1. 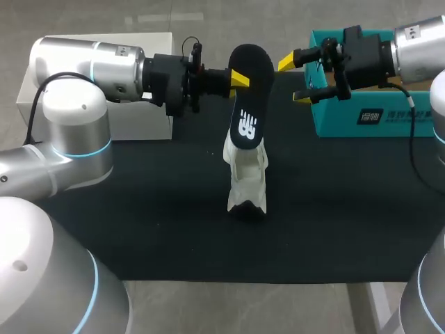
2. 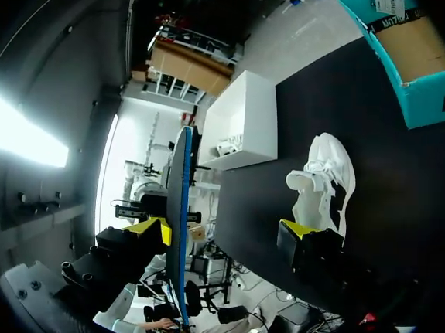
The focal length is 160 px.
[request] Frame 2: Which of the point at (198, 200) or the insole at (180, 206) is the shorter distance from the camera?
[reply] the insole at (180, 206)
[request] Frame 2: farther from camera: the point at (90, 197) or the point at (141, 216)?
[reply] the point at (90, 197)
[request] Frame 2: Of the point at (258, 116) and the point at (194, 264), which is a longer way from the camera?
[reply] the point at (194, 264)
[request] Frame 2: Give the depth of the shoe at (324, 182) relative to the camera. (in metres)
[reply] 0.25 m
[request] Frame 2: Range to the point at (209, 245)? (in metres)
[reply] 2.12 m
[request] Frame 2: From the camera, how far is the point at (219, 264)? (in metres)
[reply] 1.73 m
